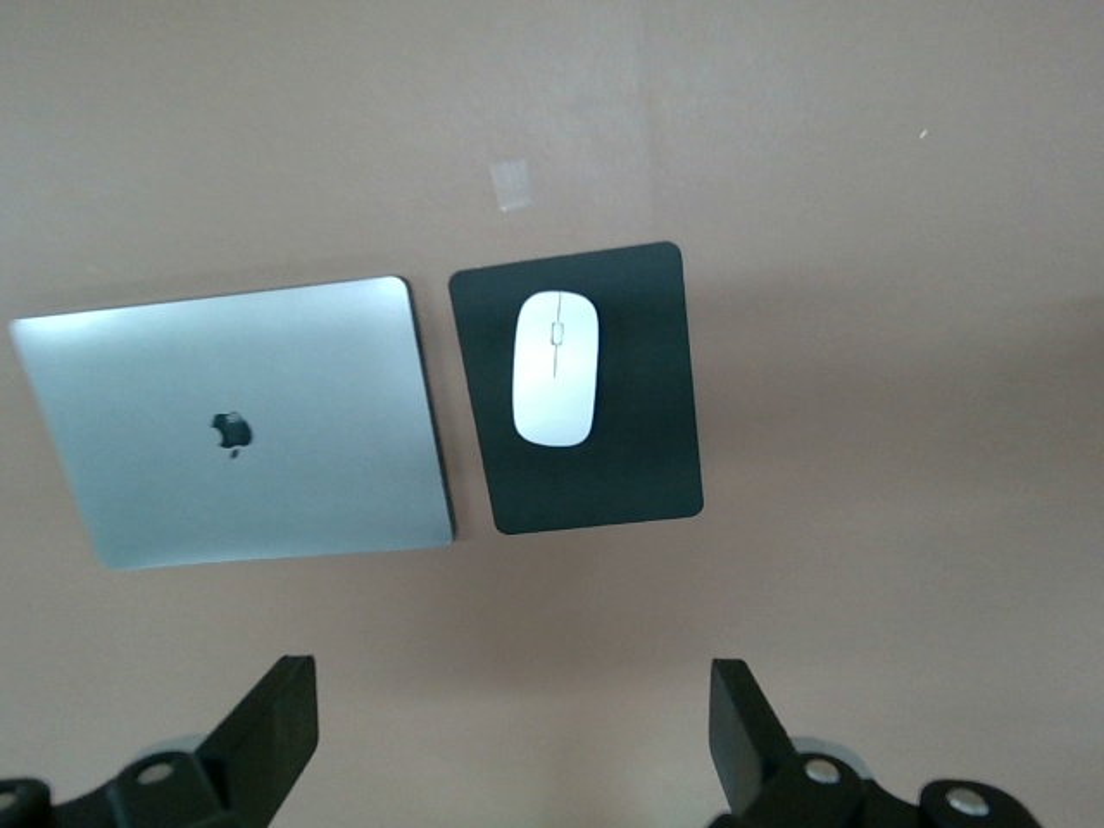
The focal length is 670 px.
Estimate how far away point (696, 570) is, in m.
0.530
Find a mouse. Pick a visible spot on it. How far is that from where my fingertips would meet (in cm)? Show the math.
Where the fingertips would meet: pixel (515, 674), depth: about 16.4 cm
Mouse: pixel (558, 319), depth: about 45.8 cm
Forward = object depth - fingertip depth = 45.8 - 16.4 = 29.4 cm
Right of the fingertips: about 1.1 cm
Down from the fingertips: about -13.2 cm
Straight-line distance = sqrt(forward^2 + right^2 + down^2) = sqrt(29.4^2 + 1.1^2 + (-13.2)^2) = 32.2 cm
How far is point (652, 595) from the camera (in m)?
0.540
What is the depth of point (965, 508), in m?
0.498
